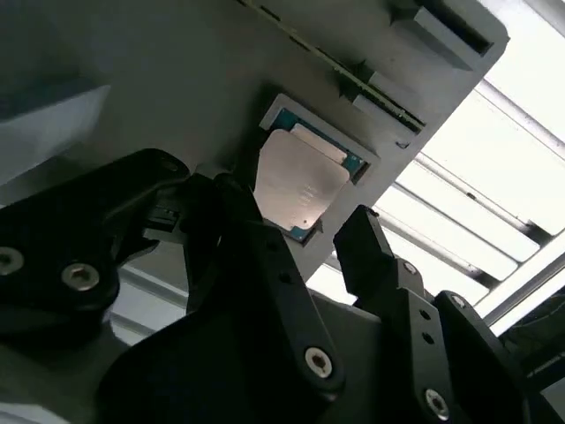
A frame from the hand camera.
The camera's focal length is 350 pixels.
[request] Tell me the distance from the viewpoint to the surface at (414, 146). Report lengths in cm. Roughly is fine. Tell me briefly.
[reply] From the lens, the surface at (414, 146) is about 17cm away.
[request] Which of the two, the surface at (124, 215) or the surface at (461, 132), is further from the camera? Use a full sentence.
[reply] Of the surface at (124, 215) and the surface at (461, 132), the more remote from the camera is the surface at (461, 132).
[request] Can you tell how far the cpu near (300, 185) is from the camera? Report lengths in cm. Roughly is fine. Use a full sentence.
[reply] The estimated depth of the cpu near (300, 185) from the camera is 17cm.
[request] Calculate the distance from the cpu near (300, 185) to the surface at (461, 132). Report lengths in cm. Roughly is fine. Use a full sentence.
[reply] The cpu near (300, 185) and the surface at (461, 132) sit about 9cm from each other.
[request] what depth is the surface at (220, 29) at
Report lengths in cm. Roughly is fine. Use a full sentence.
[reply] The z-distance from the camera to the surface at (220, 29) is 15cm.
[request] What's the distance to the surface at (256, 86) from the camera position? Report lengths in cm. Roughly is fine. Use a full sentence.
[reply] The range from the camera to the surface at (256, 86) is 16cm.
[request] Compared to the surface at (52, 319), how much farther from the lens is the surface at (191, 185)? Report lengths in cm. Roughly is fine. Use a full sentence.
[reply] Relative to the camera, the surface at (191, 185) is deeper than the surface at (52, 319) by 5cm.
